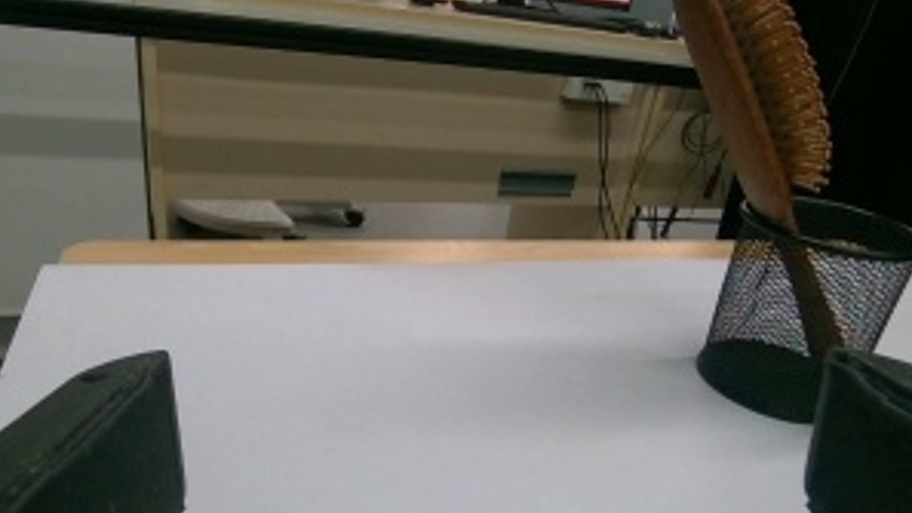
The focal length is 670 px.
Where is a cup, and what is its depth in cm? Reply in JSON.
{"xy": [821, 274], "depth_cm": 31.7}
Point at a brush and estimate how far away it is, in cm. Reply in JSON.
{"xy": [738, 26], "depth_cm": 28.9}
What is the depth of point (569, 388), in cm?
35.3
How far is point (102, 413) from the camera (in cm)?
7.6
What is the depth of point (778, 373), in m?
0.34
